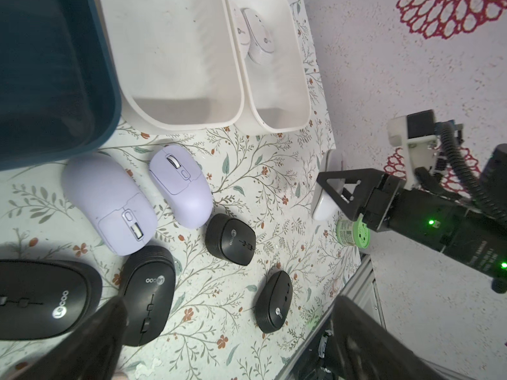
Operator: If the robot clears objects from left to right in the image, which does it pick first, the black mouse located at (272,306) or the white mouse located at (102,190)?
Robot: the white mouse
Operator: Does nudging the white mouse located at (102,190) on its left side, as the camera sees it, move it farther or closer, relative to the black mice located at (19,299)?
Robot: farther
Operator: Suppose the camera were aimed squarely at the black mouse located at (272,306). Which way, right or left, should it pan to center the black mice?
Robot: left
